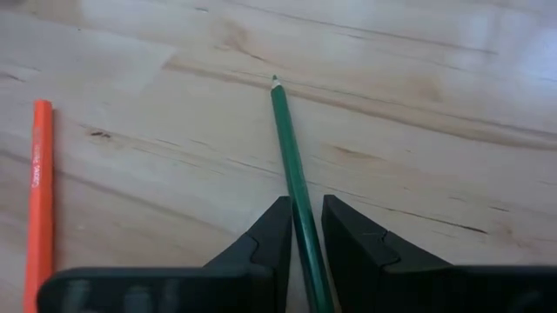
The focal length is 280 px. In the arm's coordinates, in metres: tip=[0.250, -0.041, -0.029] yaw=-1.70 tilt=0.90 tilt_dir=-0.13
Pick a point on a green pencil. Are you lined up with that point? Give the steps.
Green pencil: pixel (294, 188)
Where the gripper would land if lowered straight down: (306, 205)
Offset right in the image ~ -0.005 m
Offset up in the image ~ 0.006 m
Image right, in the arm's axes = (cos(yaw), sin(yaw)) = (cos(-1.70), sin(-1.70)) = (-0.129, -0.992)
Image up, in the arm's axes = (-sin(yaw), cos(yaw)) = (0.992, -0.129)
Move = offset right * image right + offset up * image up = -0.005 * (-0.129, -0.992) + 0.006 * (0.992, -0.129) = (0.007, 0.004) m
New position = tip + move = (0.250, -0.041) + (0.007, 0.004) = (0.257, -0.037) m
Length of the move = sqrt(0.007**2 + 0.004**2) = 0.008 m
Lined up (within 0.02 m)? 0.008 < 0.02, so yes
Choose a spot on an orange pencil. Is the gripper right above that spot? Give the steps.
Orange pencil: pixel (36, 196)
Where the gripper would land if lowered straight down: (306, 205)
Offset right in the image ~ -0.109 m
Offset up in the image ~ 0.004 m
Image right, in the arm's axes = (cos(yaw), sin(yaw)) = (cos(-1.70), sin(-1.70)) = (-0.129, -0.992)
Image up, in the arm's axes = (-sin(yaw), cos(yaw)) = (0.992, -0.129)
Move = offset right * image right + offset up * image up = -0.109 * (-0.129, -0.992) + 0.004 * (0.992, -0.129) = (0.018, 0.108) m
New position = tip + move = (0.250, -0.041) + (0.018, 0.108) = (0.268, 0.067) m
Length of the move = sqrt(0.018**2 + 0.108**2) = 0.109 m
Lined up (within 0.02 m)? 0.109 >= 0.02, so no
